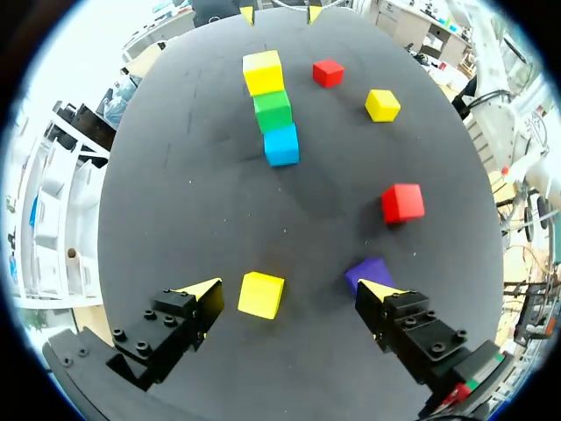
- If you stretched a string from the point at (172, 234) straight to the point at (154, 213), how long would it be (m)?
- 0.042 m.
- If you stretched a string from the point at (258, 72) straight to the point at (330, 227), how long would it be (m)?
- 0.150 m.
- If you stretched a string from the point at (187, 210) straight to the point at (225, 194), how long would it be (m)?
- 0.050 m.
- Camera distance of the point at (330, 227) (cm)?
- 17.0 cm.
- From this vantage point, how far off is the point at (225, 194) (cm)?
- 18.3 cm.
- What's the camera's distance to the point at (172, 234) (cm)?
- 17.8 cm.
